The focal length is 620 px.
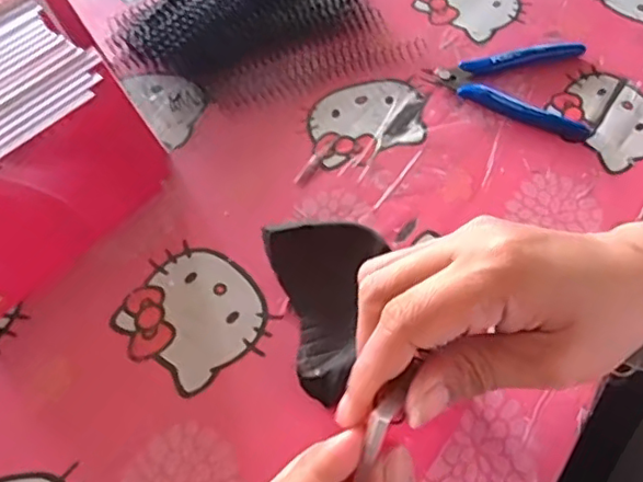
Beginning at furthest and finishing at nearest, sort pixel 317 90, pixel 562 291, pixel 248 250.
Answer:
pixel 317 90 → pixel 248 250 → pixel 562 291

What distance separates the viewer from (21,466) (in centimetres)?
35.9

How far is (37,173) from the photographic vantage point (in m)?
0.38

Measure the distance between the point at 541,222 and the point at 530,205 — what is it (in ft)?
0.04

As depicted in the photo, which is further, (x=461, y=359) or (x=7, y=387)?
(x=7, y=387)

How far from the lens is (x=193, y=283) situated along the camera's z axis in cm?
39.5

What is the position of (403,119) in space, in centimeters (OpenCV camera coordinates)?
(6.0, -8.7, 43.3)

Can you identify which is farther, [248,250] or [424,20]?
[424,20]

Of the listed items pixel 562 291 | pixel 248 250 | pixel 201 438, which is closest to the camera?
pixel 562 291

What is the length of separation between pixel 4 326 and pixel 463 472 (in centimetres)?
27.4

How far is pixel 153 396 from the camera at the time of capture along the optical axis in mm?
367

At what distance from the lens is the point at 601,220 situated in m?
0.38

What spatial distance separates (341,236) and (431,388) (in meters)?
0.17

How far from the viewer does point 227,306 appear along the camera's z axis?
0.39 metres

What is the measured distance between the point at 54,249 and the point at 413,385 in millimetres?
269

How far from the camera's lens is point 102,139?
0.39m

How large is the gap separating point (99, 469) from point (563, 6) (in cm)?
44.9

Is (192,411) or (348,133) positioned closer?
(192,411)

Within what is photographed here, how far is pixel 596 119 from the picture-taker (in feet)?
1.35

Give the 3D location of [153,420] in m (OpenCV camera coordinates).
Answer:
(-0.086, 0.094, 0.361)

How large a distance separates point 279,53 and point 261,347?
0.23 m

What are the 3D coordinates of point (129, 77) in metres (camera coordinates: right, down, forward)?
(-0.141, -0.125, 0.479)

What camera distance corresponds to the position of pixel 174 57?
46.6 cm
